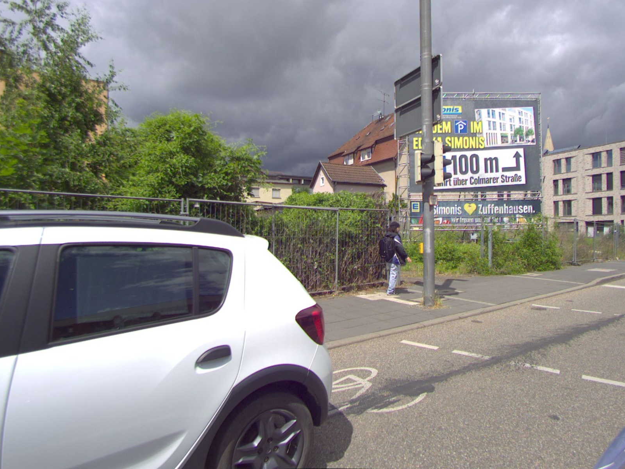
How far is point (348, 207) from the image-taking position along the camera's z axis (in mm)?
9205

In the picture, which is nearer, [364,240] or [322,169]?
[364,240]

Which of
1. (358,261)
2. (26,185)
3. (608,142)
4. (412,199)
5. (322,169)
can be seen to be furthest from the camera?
(608,142)

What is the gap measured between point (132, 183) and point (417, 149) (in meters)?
6.02

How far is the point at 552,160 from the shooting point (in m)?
62.2

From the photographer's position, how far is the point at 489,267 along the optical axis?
511 inches

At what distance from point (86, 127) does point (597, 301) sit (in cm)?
1166

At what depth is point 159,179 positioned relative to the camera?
7.49 meters

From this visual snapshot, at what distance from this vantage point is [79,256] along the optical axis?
181 centimetres

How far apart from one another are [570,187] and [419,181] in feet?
216

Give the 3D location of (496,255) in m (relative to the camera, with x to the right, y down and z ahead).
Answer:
(6.50, 0.69, 13.38)

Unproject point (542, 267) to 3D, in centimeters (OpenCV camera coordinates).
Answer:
(855, 117, 1403)

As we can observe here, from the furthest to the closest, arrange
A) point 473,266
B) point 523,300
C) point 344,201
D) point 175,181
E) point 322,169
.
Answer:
point 322,169
point 473,266
point 344,201
point 523,300
point 175,181

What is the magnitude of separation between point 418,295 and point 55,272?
7761 mm

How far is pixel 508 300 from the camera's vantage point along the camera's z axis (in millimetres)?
8037

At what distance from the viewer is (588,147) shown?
57.1m

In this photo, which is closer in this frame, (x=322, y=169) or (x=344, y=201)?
(x=344, y=201)

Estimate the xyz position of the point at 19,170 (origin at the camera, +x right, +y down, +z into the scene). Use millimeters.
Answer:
(-4511, -951, 6177)

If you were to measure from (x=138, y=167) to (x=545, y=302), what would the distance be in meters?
9.13

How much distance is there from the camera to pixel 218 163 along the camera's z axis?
313 inches

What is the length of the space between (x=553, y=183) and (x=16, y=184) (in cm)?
7168

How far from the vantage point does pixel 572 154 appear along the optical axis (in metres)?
59.3

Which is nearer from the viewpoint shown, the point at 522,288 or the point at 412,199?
the point at 522,288
